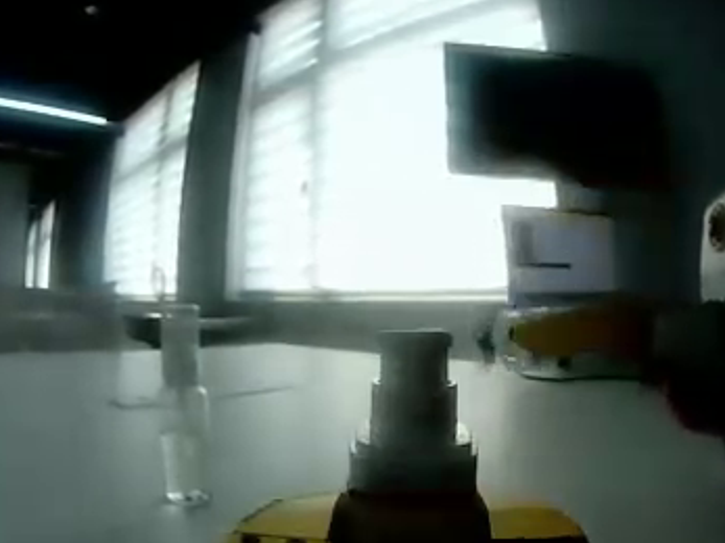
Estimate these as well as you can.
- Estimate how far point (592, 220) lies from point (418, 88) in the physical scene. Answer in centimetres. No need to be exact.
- 90 cm
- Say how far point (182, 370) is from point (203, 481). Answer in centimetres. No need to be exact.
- 7 cm
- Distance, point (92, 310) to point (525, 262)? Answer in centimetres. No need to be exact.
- 112 cm
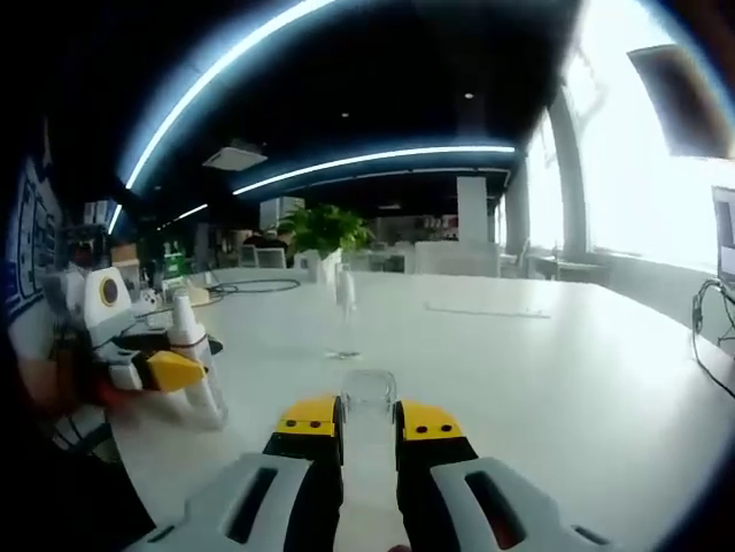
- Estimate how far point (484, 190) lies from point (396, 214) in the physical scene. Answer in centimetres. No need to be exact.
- 205 cm
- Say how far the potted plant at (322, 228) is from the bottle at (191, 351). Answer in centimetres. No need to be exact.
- 79 cm
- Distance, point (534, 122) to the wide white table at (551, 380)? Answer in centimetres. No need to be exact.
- 384 cm
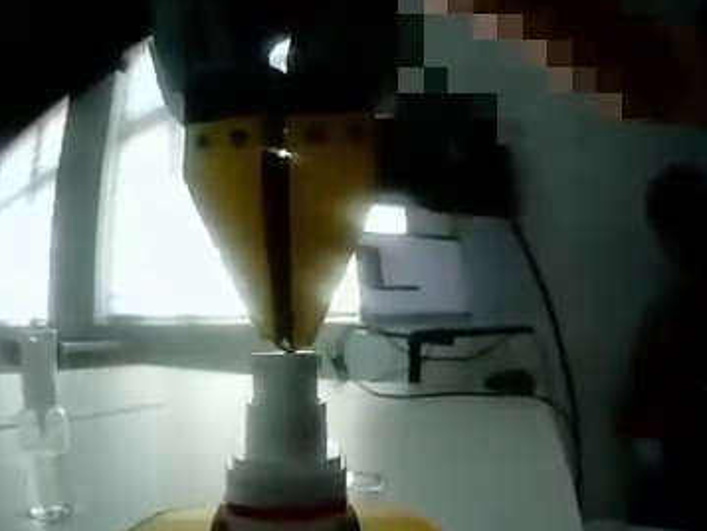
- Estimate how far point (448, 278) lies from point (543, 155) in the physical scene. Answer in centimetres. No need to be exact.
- 43 cm
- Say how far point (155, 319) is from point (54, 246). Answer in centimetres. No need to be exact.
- 114 cm
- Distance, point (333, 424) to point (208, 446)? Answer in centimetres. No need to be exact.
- 17 cm
